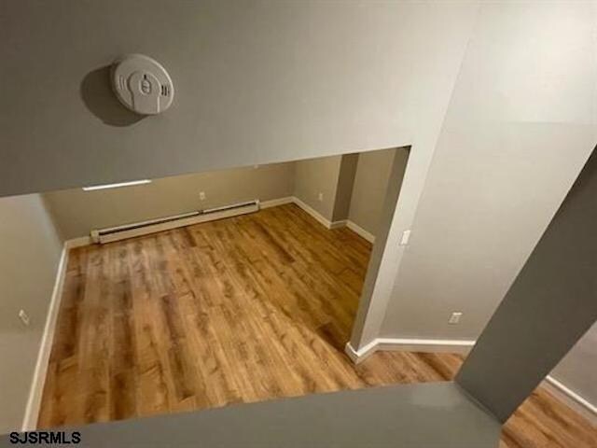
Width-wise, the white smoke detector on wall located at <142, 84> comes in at 14 centimeters.
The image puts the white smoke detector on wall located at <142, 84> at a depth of 70 centimeters.
